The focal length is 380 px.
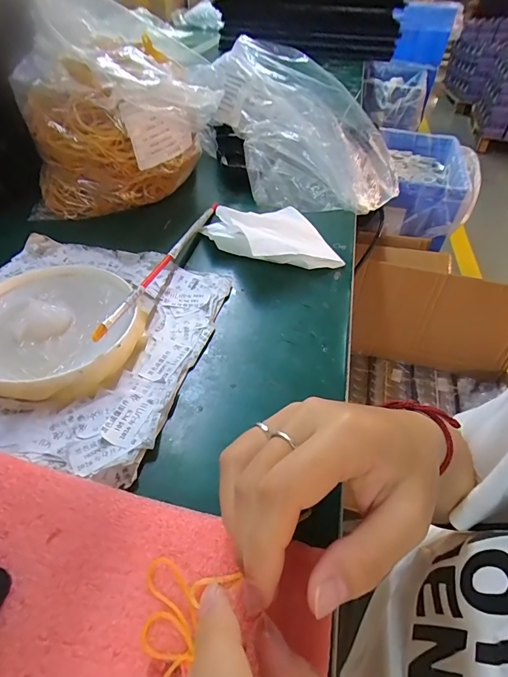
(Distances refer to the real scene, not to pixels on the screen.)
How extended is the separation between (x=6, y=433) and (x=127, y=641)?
0.135 metres

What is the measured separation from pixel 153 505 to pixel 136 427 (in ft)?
0.171

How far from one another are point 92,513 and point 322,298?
230 mm

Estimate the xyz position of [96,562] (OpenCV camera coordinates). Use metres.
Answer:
(-0.072, 0.102, 0.171)

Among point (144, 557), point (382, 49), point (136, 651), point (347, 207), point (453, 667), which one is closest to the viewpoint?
point (136, 651)

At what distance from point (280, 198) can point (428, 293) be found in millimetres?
507

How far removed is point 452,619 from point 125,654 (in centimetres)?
22.4

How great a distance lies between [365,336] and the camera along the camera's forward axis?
905 mm

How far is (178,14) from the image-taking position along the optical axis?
1.395 m

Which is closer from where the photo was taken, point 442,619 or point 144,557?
point 144,557

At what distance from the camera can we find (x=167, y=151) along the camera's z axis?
386 millimetres

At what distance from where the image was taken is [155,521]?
0.602 feet

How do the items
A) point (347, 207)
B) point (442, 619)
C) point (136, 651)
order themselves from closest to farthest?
point (136, 651), point (442, 619), point (347, 207)

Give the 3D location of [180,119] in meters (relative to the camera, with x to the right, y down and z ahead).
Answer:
(-0.073, -0.215, 0.375)

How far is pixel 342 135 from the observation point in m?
0.403

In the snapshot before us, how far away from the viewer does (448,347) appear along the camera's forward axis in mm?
879

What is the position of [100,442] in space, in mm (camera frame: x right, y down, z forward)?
(-89, 60, 219)

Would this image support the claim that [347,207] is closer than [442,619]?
No

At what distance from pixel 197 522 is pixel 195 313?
16.1cm

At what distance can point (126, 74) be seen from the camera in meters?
0.323

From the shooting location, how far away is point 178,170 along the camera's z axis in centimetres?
41.0

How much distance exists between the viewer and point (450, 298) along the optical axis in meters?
0.800

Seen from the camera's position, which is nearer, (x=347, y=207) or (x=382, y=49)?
(x=347, y=207)
